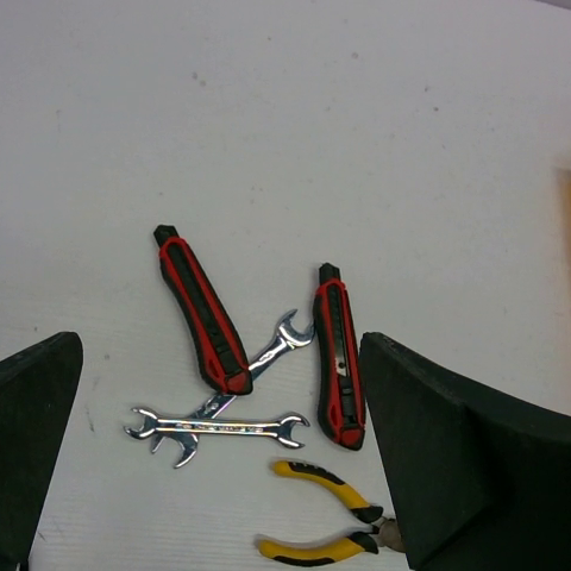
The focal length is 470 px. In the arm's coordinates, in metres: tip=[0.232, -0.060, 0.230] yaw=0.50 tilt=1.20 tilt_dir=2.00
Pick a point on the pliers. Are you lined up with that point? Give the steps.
Pliers: pixel (383, 534)
Where the gripper would land if it went straight down: (178, 401)
Gap right in the image ≈ 0.164 m
Gap up in the image ≈ -0.102 m
Image right, in the arm's axes = (cos(yaw), sin(yaw)) = (cos(0.50), sin(0.50)) = (0.878, 0.479)
Image up, in the arm's axes = (-sin(yaw), cos(yaw)) = (-0.479, 0.878)
Move = gap right × image right + gap up × image up = 0.164 × (0.878, 0.479) + (-0.102) × (-0.479, 0.878) = (0.193, -0.011) m
New position = tip + move = (0.232, -0.060) + (0.193, -0.011) = (0.425, -0.071) m
Length of the move = √(0.193² + (-0.011)²) = 0.193 m
Lined up (within 0.02 m)? 0.193 ≥ 0.02, so no
